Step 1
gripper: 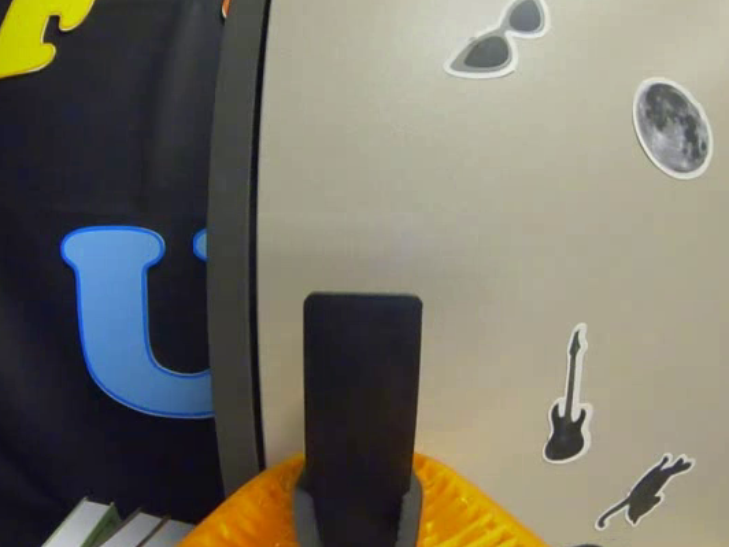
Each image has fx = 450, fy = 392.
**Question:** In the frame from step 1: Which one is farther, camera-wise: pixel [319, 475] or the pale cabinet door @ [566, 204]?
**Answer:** The pale cabinet door @ [566, 204]

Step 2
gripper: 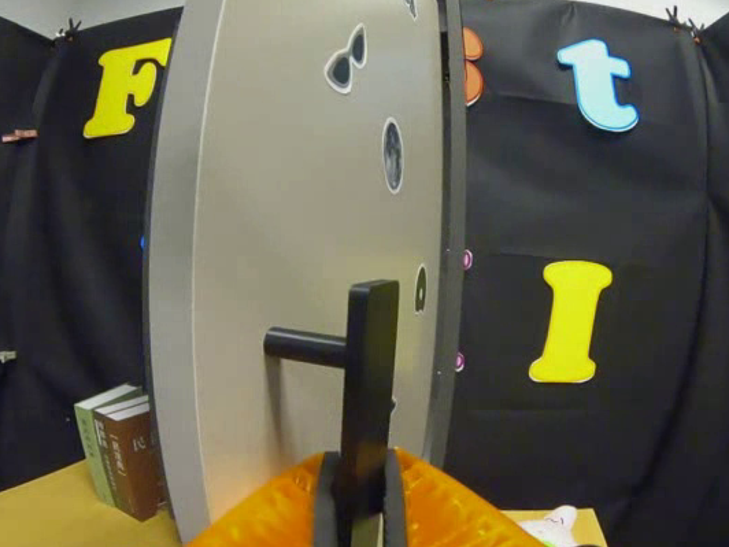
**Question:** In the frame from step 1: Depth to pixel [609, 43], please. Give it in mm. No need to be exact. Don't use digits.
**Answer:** One hundred forty millimetres

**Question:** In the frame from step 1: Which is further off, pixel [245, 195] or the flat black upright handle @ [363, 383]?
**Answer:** Pixel [245, 195]

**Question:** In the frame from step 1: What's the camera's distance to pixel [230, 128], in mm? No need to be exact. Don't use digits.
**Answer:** One hundred thirty-nine millimetres

